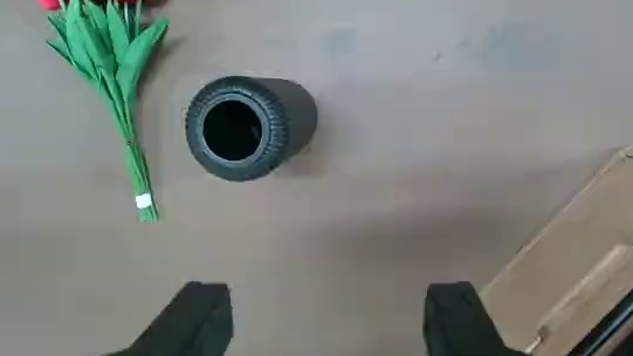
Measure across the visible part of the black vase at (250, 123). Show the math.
Real span: about 8.9 cm
Endpoints: (250, 77), (250, 179)
Span in pixels = 179 - 77 = 102 px
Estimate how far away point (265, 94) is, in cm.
39.0
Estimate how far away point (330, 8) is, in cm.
56.5
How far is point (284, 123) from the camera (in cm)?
39.6
